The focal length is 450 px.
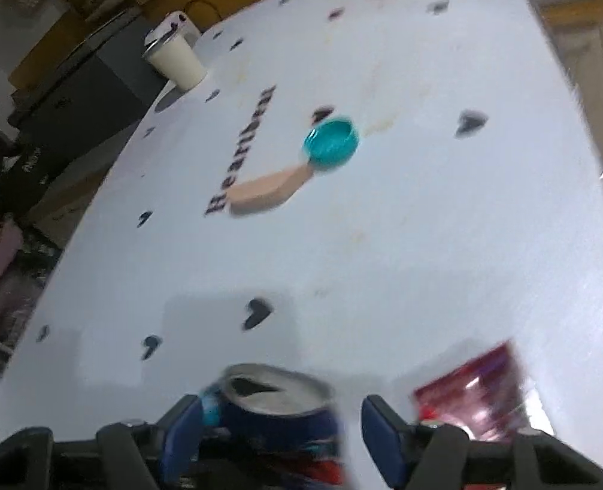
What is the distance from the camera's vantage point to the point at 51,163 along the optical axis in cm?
187.0

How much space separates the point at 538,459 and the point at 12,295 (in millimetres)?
2478

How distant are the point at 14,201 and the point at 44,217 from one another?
0.665 feet

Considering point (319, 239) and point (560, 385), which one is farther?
point (319, 239)

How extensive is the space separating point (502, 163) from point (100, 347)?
0.40 meters

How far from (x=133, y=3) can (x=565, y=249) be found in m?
1.84

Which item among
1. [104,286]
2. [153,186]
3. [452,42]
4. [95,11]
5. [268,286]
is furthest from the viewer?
[95,11]

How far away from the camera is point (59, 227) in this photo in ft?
6.57

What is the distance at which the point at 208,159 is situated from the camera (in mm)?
536

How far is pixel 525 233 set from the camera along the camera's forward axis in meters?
0.25

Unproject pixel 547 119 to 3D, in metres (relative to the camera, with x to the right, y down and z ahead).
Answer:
(0.184, -0.099, 0.290)

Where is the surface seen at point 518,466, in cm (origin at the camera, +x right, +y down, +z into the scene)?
(4.1, 3.9, 6.7)

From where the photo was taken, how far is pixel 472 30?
41.5 cm

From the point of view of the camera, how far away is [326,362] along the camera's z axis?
0.885 ft

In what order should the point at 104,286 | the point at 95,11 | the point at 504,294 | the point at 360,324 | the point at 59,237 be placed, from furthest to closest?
1. the point at 59,237
2. the point at 95,11
3. the point at 104,286
4. the point at 360,324
5. the point at 504,294

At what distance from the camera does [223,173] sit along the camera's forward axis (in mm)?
489

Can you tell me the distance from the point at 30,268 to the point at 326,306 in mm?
2346

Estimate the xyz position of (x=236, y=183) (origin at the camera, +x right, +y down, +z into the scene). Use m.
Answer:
(-0.067, -0.065, 0.460)

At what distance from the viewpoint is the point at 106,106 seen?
1.57m

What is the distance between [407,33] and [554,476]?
51.2 centimetres

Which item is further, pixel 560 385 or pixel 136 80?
pixel 136 80

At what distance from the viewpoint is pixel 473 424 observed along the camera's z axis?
172 millimetres

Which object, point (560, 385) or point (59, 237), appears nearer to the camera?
point (560, 385)
